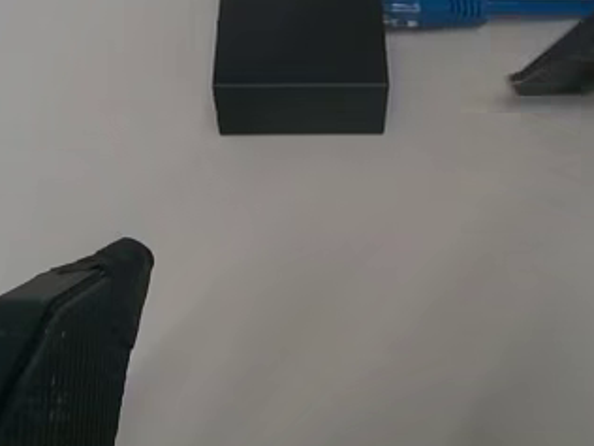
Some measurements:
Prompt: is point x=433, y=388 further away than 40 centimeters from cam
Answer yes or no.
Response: no

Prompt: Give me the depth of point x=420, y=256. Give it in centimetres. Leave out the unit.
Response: 17.8

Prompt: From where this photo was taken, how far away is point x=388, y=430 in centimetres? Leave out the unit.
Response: 15.5

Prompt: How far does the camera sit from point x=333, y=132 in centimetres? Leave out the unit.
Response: 19.9

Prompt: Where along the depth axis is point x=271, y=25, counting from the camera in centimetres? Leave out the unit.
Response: 19.5

